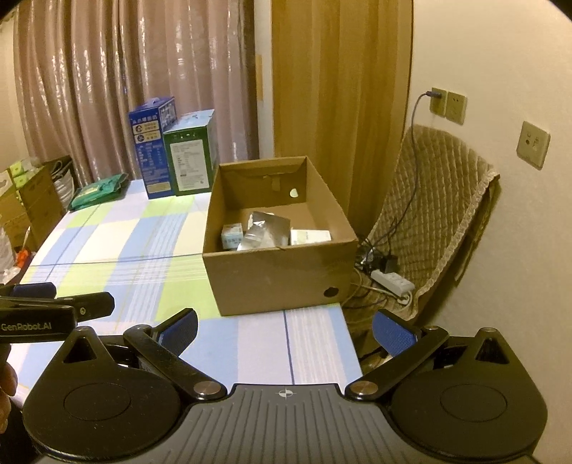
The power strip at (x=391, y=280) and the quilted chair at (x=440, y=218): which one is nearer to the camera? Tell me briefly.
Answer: The quilted chair is the nearer one.
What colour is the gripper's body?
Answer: The gripper's body is black.
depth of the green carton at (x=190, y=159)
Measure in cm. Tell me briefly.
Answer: Approximately 68.2 centimetres.
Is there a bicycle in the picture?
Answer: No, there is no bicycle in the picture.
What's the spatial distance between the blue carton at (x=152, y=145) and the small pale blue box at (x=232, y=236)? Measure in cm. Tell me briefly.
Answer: Around 42.2 centimetres, point to point.
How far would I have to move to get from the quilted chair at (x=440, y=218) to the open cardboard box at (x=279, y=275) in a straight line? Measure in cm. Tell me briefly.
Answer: About 55.8 centimetres apart.
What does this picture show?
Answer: A black gripper is held in front of a table with a checked cloth, on which stand an open cardboard box holding a few small items, two upright cartons and a green packet, with curtains behind.
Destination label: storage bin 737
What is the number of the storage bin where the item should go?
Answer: The item should go in storage bin 737.
